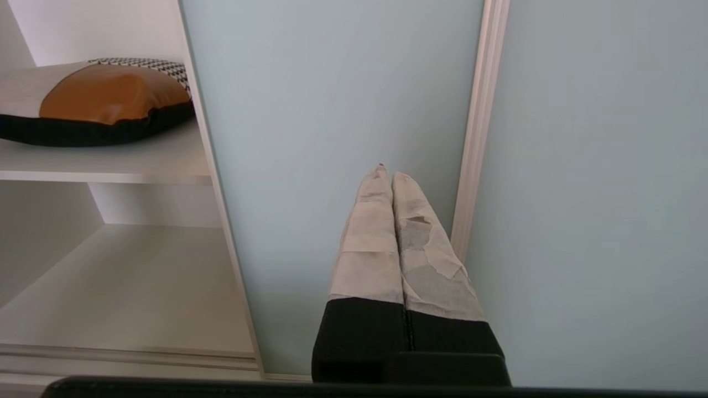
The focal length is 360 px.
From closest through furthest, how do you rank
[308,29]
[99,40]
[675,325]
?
[308,29]
[675,325]
[99,40]

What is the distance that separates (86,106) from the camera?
56.2 centimetres

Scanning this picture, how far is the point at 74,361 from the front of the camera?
72.5 centimetres

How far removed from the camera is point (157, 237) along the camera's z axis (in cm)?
107.3

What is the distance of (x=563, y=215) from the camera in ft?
1.483

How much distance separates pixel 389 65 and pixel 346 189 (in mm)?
163

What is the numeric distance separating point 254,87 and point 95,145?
1.224 ft

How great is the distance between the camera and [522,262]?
0.493 m

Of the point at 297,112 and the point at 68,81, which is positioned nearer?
the point at 297,112

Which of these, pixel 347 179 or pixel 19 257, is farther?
pixel 19 257

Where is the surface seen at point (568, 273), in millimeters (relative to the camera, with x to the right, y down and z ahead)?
(299, 102, 496)

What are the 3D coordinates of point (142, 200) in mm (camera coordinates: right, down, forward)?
(-647, 0, 1082)

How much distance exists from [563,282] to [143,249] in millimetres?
1044

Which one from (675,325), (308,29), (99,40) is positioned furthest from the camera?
(99,40)

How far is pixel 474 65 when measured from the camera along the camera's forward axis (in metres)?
0.373

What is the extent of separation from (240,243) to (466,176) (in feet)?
1.100

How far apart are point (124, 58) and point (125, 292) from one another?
0.565m

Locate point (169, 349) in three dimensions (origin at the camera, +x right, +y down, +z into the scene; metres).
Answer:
(-0.388, 0.312, 0.742)

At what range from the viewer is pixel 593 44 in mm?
353

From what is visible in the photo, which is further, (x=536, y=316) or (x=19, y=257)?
(x=19, y=257)

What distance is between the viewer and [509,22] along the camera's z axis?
348 mm

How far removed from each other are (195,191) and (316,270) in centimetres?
65.7

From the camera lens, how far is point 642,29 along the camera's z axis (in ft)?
1.126
